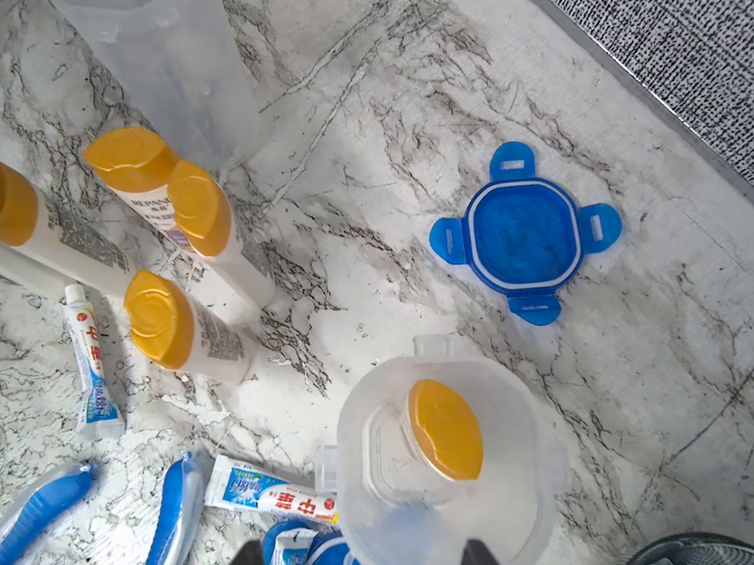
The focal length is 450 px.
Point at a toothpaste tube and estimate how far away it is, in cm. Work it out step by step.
Location: (99, 423)
Endpoints: (85, 297), (101, 438)
Apparent span = √((101 - 85)² + (438 - 297)²) = 142 px
Actual span ≈ 9.2 cm
Distance = focal length · actual span / apparent span = 450 · 9.2 / 142 = 29.2 cm
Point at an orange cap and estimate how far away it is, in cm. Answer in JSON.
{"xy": [2, 202], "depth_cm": 21.4}
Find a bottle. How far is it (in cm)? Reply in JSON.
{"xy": [171, 191], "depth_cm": 21.1}
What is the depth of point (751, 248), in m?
0.318
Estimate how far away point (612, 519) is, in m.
0.281
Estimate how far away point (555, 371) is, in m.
0.304
